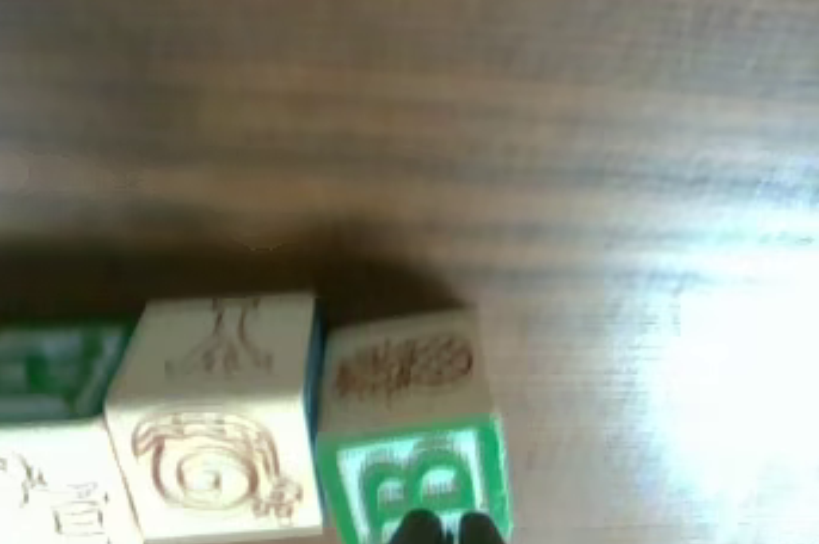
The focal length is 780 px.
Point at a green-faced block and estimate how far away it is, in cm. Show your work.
Pixel: (433, 468)
Edge pixels: (328, 499), (507, 481)
Size in pixels = sqrt((507 - 328)**2 + (499 - 481)**2) = 180 px
Real size ~ 3.0 cm
Depth = focal length * real size / size in pixels = 780 * 3.0 / 180 = 13.0 cm
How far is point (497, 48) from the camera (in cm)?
12.9
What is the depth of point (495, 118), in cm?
13.5
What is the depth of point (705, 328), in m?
0.157
